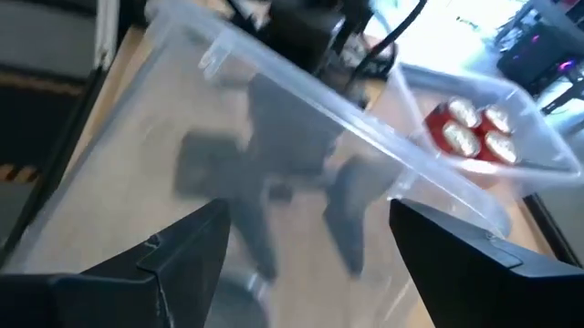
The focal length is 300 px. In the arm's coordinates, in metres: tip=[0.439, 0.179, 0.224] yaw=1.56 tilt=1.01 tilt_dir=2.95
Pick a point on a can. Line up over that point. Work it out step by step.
Can: at (454, 138)
Where the gripper would land: (236, 314)
Offset right in the image ≈ 0.205 m
Offset up in the image ≈ 0.164 m
Image right, in the arm's axes = (cos(yaw), sin(yaw)) = (cos(1.56), sin(1.56)) = (0.011, 1.000)
Image up, in the arm's axes = (-sin(yaw), cos(yaw)) = (-1.000, 0.011)
Move = offset right × image right + offset up × image up = 0.205 × (0.011, 1.000) + 0.164 × (-1.000, 0.011) = (-0.162, 0.207) m
Target = tip + move = (0.439, 0.179) + (-0.162, 0.207) = (0.277, 0.386) m
Distance to move = √((-0.162)² + 0.207²) = 0.263 m
Lined up before the move (within 0.02 m)? 0.263 ≥ 0.02, so no
